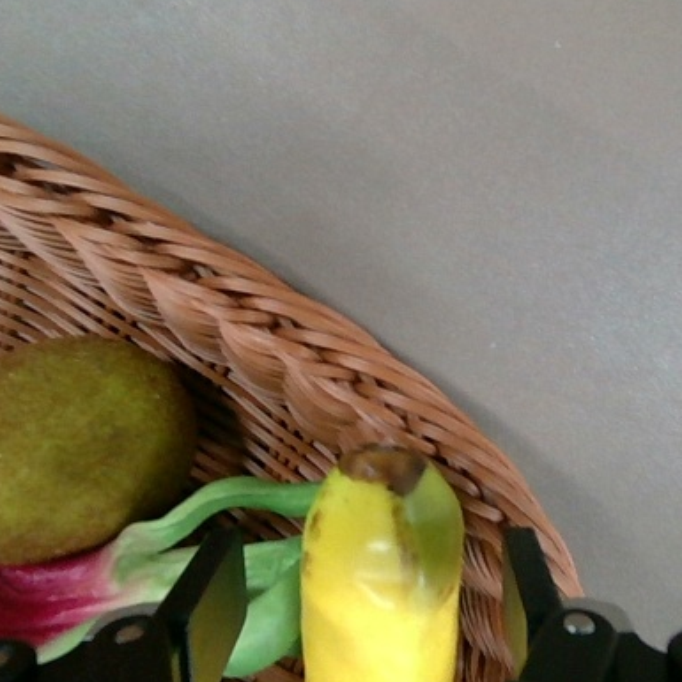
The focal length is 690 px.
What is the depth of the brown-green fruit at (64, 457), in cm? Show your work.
True size: about 5.7 cm
Opposite edges: (7, 353), (108, 538)
Size in the image = sqrt((108 - 7)^2 + (538 - 353)^2) = 211 px
Depth = focal length * true size / size in the image = 690 * 5.7 / 211 = 18.6 cm
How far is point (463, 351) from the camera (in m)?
0.23
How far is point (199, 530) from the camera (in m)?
0.20
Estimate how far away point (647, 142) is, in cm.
21.7
